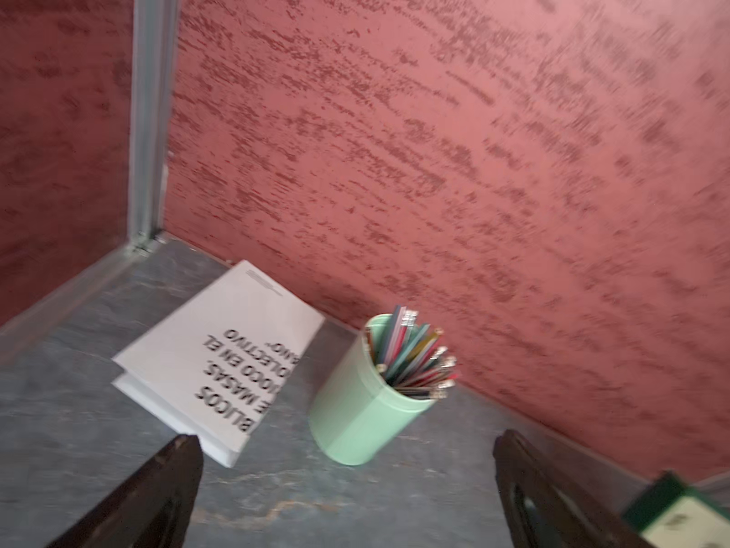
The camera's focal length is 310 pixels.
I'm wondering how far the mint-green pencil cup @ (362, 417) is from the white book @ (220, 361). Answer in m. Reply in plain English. Between the white book @ (220, 361) and the mint-green pencil cup @ (362, 417), the distance is 0.174 m.
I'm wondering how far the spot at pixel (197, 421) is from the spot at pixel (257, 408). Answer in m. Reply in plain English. Between the spot at pixel (257, 408) and the spot at pixel (197, 421), the distance is 0.060 m.
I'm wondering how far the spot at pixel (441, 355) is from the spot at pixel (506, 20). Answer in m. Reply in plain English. Between the spot at pixel (506, 20) and the spot at pixel (441, 355), the distance is 0.336 m.
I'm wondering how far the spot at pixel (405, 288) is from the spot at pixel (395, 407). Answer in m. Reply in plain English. Between the spot at pixel (395, 407) and the spot at pixel (405, 288), the distance is 0.242 m.
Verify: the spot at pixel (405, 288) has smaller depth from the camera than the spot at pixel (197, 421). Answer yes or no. no
